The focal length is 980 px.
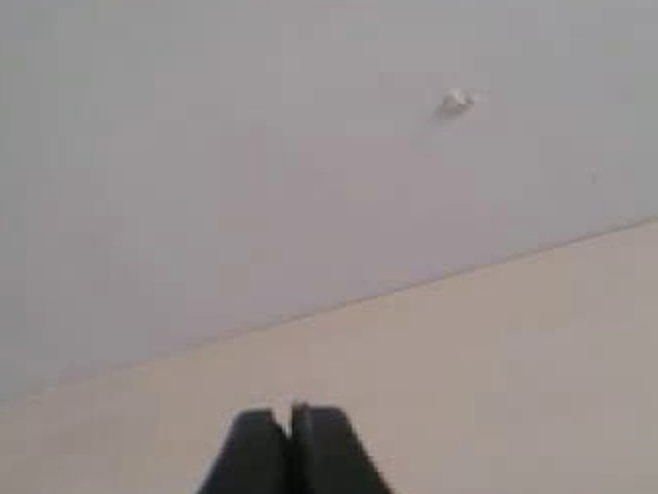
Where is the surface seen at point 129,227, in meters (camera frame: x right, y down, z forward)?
(-0.136, -0.014, 0.662)

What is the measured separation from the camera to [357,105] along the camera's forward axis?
0.641 meters

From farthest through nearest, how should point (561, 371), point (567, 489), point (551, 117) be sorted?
point (551, 117), point (561, 371), point (567, 489)

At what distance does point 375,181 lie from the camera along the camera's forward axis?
2.189 ft

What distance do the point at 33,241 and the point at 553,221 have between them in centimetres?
36.0

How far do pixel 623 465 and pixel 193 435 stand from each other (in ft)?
0.841

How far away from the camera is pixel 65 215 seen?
25.68 inches

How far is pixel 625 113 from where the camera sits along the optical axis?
0.667m

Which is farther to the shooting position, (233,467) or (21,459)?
(21,459)

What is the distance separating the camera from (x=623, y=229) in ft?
2.342

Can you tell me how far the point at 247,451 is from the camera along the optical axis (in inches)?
4.10

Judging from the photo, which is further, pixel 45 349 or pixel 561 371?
pixel 45 349

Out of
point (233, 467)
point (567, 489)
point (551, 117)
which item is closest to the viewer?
point (233, 467)

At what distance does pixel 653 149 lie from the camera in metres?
0.683

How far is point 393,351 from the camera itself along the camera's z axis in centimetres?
63.9

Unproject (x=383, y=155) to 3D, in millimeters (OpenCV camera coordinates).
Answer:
(36, -62, 659)

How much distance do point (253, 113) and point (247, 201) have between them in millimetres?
63

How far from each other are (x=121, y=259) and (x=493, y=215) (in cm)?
26.0

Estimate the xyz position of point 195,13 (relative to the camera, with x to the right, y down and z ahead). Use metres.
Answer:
(-0.083, -0.144, 0.600)

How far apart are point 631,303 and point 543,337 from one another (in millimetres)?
61

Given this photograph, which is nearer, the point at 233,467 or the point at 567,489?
the point at 233,467

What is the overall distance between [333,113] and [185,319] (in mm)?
184

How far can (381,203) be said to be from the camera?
676 millimetres
